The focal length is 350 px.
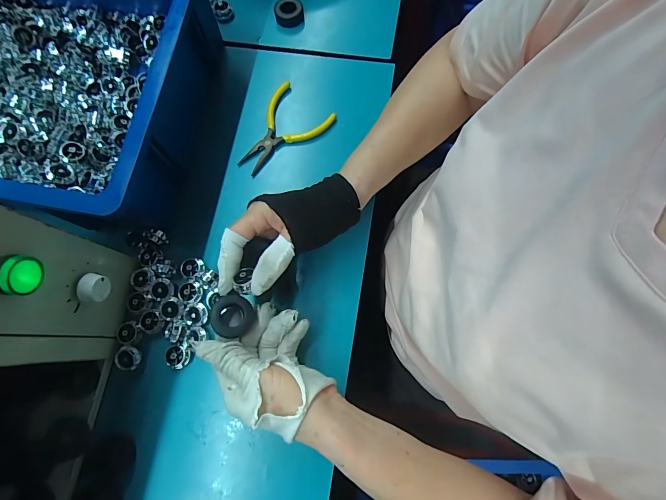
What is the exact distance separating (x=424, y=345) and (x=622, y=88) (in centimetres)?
24.7

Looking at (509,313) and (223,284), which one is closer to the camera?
(509,313)

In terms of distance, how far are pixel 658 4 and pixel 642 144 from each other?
6.6 centimetres

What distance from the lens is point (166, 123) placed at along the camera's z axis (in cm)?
38.5

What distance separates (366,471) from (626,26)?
0.322 meters

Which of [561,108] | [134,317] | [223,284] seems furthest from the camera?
[134,317]

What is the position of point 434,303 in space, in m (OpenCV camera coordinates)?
(0.096, 0.051, 0.332)

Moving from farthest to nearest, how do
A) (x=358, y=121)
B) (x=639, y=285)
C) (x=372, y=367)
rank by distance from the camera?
(x=372, y=367), (x=358, y=121), (x=639, y=285)

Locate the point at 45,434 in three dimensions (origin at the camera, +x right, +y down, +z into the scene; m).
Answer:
(-0.270, 0.173, 0.328)

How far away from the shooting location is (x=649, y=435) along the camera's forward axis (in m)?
0.159

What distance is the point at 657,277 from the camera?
15.8 cm

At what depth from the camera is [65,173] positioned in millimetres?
368

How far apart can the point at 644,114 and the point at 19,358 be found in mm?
469

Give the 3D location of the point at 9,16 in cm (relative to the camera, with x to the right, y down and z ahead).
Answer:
(-40.1, -28.9, 43.2)

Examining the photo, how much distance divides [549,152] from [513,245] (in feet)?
0.198

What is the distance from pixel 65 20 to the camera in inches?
17.51

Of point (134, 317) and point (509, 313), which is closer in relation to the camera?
point (509, 313)

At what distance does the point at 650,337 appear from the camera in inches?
6.39

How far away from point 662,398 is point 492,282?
0.105 meters

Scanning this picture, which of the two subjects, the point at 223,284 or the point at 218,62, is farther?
the point at 218,62

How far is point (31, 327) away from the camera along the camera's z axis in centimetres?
31.5

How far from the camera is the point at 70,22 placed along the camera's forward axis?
17.56 inches

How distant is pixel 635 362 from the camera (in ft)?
0.551
